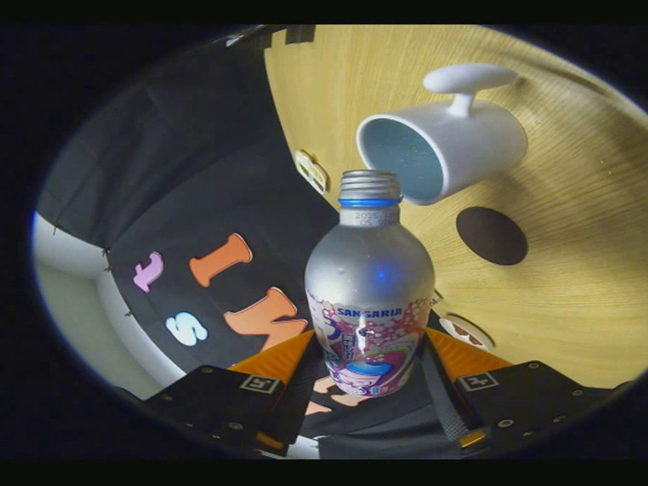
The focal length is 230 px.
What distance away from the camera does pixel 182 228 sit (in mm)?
748

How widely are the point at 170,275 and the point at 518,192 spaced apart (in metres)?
0.96

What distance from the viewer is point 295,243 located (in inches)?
29.26

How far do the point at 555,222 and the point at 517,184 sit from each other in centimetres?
4.3

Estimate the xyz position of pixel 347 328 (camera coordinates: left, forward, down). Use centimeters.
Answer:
(-0.9, 9.9, 4.4)

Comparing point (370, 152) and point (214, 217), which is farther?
point (214, 217)

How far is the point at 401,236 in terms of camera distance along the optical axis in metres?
0.10

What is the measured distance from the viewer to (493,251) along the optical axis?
0.19 metres

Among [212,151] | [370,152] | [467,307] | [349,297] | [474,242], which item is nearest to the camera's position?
[349,297]

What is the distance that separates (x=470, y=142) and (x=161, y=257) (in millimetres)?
970

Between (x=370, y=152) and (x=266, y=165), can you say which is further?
(x=266, y=165)

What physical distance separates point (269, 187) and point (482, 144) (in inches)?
29.39

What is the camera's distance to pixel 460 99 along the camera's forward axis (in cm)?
7.3

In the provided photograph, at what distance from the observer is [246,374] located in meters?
0.08

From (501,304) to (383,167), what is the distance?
0.25 m

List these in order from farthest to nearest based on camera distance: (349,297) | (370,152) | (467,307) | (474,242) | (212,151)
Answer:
(212,151), (467,307), (474,242), (370,152), (349,297)

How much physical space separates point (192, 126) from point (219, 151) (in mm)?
172

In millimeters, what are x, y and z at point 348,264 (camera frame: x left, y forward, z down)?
(-10, 95, 10)

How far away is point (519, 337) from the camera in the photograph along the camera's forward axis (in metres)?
0.22

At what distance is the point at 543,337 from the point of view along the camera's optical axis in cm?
16.4

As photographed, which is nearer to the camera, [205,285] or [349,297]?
[349,297]

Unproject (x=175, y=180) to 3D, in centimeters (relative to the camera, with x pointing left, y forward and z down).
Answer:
(56.1, 70.4, -26.2)

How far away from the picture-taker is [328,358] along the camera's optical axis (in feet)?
0.40
